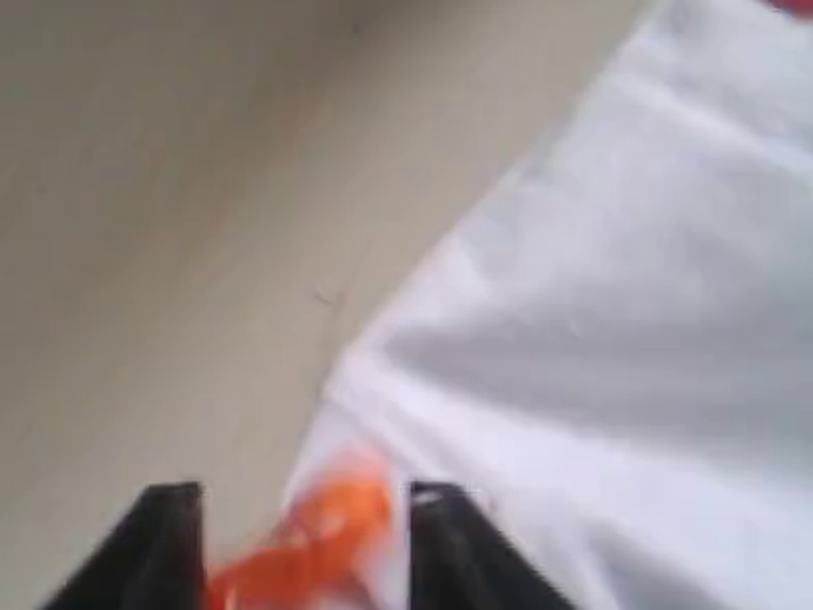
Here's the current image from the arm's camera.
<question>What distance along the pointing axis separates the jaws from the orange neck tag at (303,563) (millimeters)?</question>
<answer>118 mm.</answer>
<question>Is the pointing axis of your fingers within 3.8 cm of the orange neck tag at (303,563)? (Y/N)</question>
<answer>N.</answer>
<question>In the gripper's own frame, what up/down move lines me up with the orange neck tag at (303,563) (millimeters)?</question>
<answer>85 mm down.</answer>
